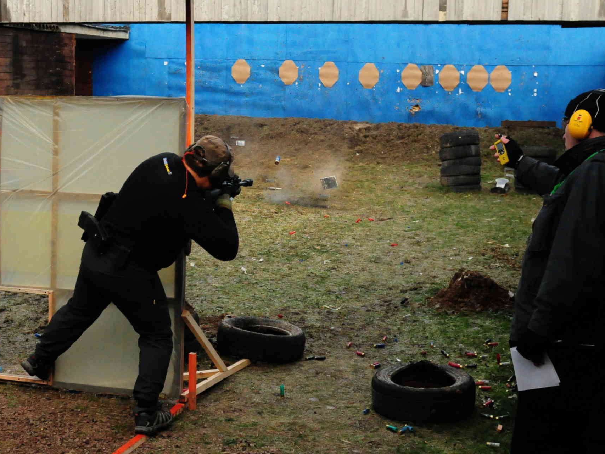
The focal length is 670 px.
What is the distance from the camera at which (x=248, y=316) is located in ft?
23.4

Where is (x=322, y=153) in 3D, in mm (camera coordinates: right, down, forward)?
(598, -2228, 20240)

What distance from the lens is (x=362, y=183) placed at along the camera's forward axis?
1669 cm

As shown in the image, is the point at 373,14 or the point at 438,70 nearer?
the point at 373,14

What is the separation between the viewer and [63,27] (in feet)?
60.1

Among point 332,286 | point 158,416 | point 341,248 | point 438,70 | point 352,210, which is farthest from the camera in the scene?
point 438,70

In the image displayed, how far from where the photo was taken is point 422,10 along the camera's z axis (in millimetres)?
10861

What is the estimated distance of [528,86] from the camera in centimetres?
2131

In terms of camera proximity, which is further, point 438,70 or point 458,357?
point 438,70

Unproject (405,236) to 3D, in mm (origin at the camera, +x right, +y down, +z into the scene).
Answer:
(1760, 154, 11468)

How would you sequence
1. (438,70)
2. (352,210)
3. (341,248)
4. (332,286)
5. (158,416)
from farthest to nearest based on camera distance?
(438,70) → (352,210) → (341,248) → (332,286) → (158,416)

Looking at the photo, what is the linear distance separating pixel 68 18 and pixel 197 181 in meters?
9.87

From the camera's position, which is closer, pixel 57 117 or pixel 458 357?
pixel 57 117

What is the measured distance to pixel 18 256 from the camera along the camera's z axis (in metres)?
5.41

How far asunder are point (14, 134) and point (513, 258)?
7173mm

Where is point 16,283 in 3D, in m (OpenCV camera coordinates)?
(-2.32, 0.46, 5.43)

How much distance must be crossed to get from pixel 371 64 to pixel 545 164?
61.3 feet

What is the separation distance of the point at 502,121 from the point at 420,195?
24.8 ft

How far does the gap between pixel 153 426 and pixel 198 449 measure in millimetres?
383

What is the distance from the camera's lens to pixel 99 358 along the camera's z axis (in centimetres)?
531

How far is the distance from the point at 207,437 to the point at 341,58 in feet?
63.3

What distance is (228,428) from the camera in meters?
4.76

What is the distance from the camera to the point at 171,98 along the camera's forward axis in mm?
4824
